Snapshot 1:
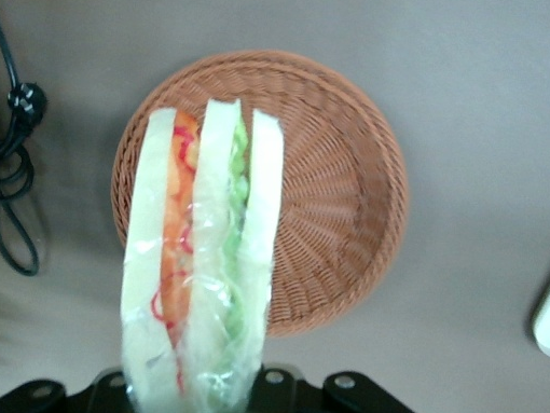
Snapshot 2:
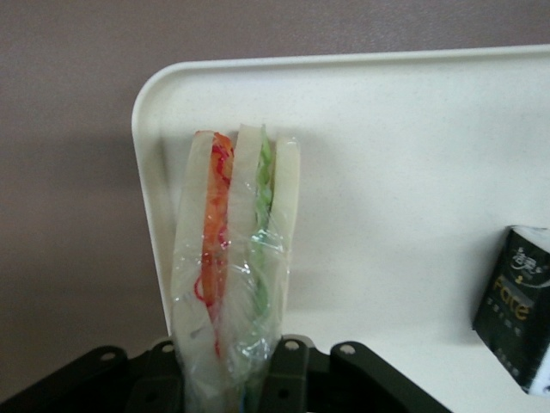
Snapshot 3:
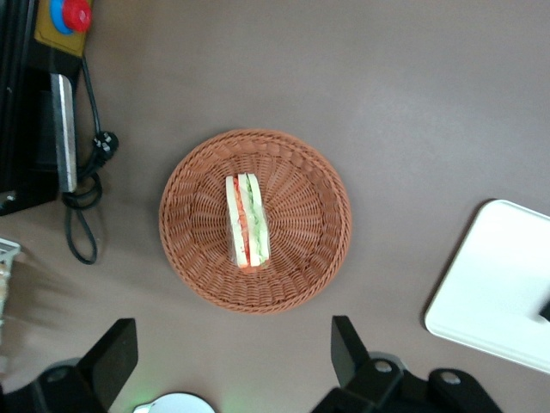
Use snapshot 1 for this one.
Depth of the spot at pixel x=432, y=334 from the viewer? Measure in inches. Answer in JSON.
{"result_in": 20.1}

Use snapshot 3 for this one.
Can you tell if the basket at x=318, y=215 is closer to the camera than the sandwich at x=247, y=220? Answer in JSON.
{"result": false}

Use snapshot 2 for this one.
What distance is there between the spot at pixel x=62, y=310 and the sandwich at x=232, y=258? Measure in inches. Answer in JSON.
{"result_in": 7.2}

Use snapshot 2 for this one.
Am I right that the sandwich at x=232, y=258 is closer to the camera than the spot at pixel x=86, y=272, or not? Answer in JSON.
{"result": true}

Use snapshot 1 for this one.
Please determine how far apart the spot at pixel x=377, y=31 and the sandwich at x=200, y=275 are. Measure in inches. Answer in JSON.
{"result_in": 14.8}

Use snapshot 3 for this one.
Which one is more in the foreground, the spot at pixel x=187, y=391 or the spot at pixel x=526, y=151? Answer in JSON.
{"result": "spot at pixel x=526, y=151"}

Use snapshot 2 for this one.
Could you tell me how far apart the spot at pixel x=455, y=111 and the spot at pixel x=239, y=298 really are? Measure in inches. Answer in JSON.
{"result_in": 5.9}

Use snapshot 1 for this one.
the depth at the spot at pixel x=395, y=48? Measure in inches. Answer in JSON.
{"result_in": 16.5}

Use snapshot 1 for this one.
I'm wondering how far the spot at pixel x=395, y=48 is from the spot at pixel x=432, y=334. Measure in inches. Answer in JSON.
{"result_in": 13.0}

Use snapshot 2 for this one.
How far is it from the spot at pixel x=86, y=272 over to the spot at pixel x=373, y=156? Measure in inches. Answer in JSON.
{"result_in": 7.8}

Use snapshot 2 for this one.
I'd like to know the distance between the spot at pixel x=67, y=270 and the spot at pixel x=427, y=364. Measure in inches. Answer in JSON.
{"result_in": 10.0}

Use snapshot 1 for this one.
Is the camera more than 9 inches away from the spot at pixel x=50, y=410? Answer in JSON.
{"result": false}

